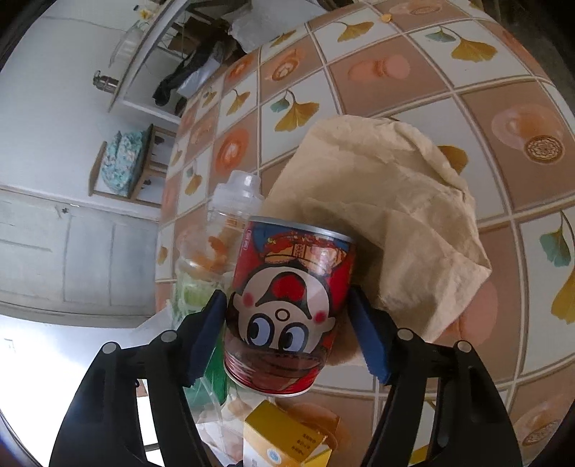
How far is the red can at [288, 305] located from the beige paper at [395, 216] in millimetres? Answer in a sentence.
The direct distance between the red can and the beige paper works out to 60 mm.
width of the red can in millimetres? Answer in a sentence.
The true width of the red can is 53 mm.
